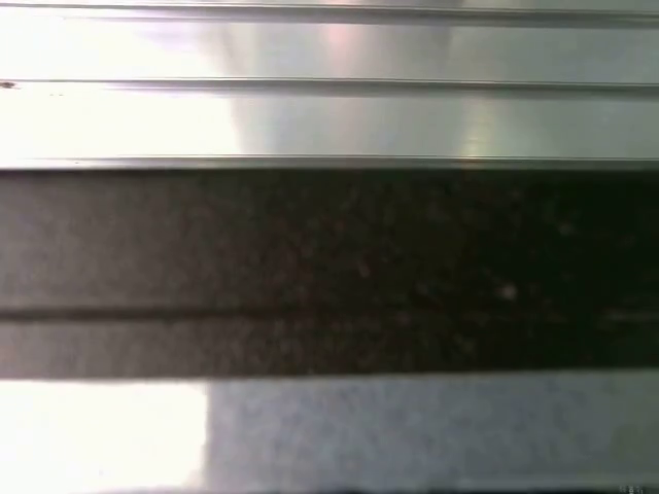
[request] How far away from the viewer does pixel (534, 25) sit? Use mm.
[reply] About 210 mm
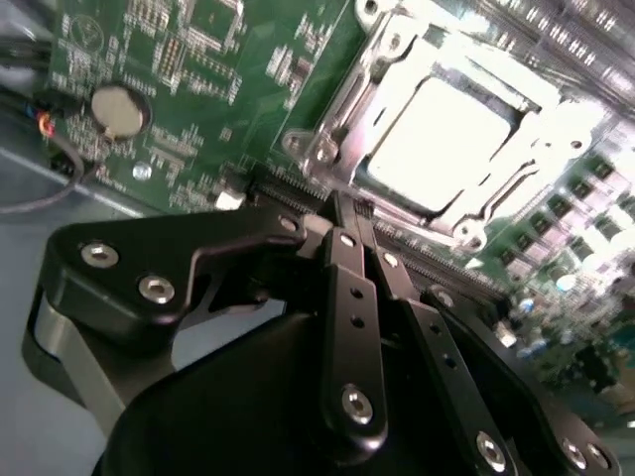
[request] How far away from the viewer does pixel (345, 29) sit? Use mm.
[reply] About 134 mm
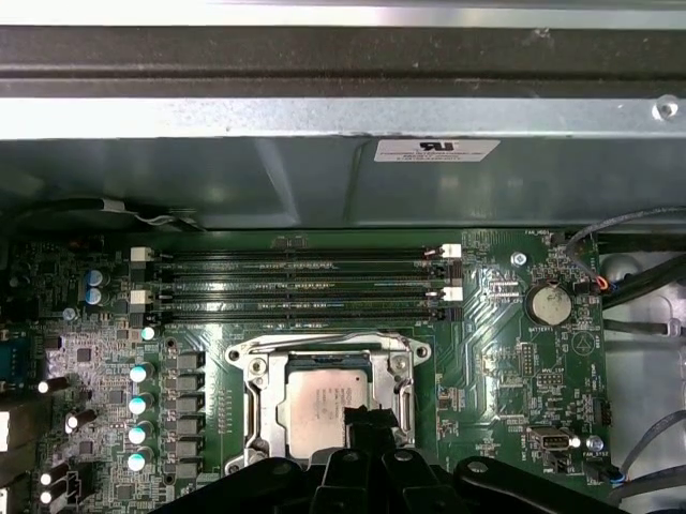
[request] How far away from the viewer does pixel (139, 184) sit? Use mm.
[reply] About 150 mm
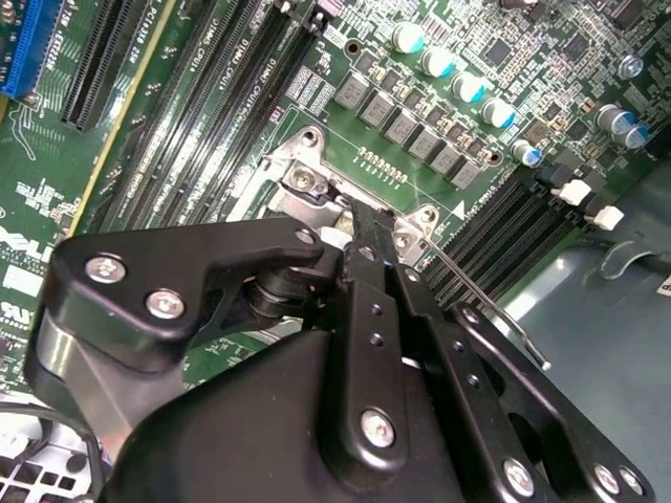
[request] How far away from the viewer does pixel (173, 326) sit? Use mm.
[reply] About 66 mm
